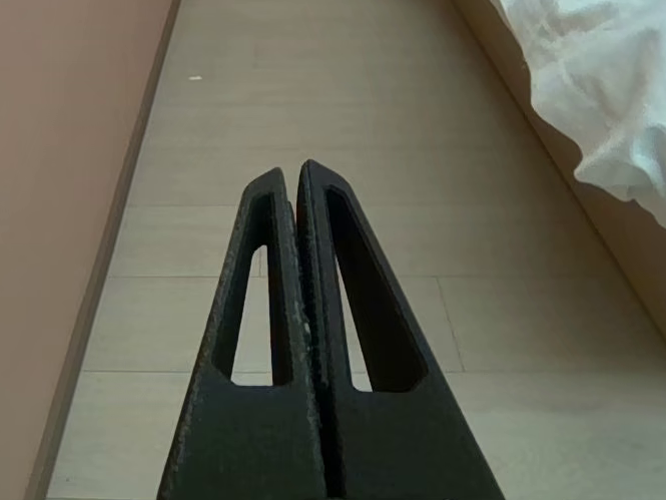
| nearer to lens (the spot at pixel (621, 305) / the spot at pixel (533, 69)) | the spot at pixel (533, 69) |
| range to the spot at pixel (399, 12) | 2049mm |
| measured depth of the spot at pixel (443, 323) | 1068mm |
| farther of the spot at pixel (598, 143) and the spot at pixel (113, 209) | the spot at pixel (113, 209) |
